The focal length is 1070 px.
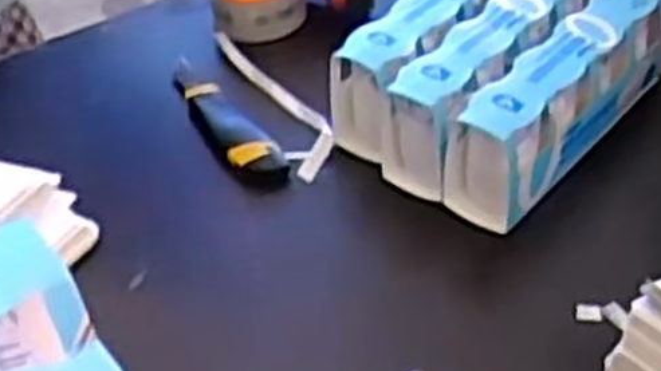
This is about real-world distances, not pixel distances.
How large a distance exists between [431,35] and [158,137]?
0.826 ft

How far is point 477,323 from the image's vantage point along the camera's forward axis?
0.808 metres

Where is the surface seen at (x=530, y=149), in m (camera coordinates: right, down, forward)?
(0.155, -0.028, 0.820)

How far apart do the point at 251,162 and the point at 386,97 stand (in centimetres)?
12.7

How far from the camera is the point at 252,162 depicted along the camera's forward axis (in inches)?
35.61

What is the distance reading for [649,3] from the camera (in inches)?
35.53

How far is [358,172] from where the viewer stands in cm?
91.7

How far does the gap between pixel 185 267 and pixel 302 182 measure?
0.120 metres

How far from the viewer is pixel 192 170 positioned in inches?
36.18

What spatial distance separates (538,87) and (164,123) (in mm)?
337

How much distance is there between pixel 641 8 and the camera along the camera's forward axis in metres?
0.899

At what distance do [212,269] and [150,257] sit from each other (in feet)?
0.160

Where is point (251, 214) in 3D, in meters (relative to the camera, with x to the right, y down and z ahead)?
(-0.064, 0.024, 0.893)

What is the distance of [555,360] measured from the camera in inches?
29.83

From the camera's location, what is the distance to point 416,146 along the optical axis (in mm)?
859

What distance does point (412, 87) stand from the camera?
0.838m

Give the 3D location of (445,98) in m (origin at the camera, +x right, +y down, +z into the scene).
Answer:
(0.089, -0.067, 0.824)

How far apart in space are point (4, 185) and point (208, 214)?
0.154 m
